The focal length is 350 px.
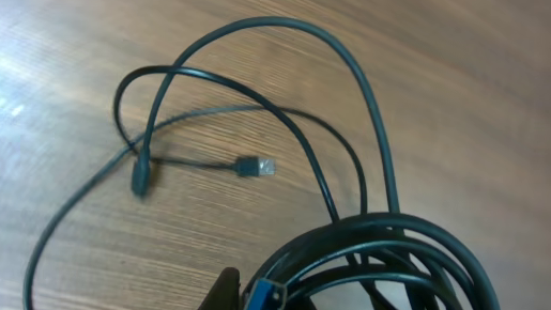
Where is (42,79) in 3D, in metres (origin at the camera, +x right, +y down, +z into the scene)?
(-0.154, -0.050, 0.223)

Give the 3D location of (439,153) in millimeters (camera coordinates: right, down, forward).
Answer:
(149, -1, 321)

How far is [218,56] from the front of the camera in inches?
10.35

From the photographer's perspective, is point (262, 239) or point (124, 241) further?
point (262, 239)

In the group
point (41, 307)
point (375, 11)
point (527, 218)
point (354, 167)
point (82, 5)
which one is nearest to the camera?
point (41, 307)

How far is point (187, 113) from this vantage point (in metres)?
0.252

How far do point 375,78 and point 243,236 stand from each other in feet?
0.575

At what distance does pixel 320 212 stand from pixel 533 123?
254mm

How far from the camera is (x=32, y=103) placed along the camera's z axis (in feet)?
0.720

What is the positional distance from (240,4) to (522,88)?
297mm

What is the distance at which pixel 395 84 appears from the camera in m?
0.312

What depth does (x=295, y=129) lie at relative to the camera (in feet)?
0.911

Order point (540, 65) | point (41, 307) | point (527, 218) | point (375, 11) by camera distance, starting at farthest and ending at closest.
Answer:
point (540, 65) > point (527, 218) > point (375, 11) > point (41, 307)

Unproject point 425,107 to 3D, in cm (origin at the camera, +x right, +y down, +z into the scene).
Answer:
(13.5, -4.3, 32.1)

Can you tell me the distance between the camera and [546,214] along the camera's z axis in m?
0.358

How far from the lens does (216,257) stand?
0.249 metres

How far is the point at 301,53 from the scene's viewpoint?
11.23 inches

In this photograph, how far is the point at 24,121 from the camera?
8.55 inches

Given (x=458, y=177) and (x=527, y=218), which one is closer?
(x=458, y=177)

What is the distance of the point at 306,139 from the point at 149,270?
152 millimetres

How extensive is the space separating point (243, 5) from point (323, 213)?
175mm

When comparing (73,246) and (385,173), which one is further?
(385,173)

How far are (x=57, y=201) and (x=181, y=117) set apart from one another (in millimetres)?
99
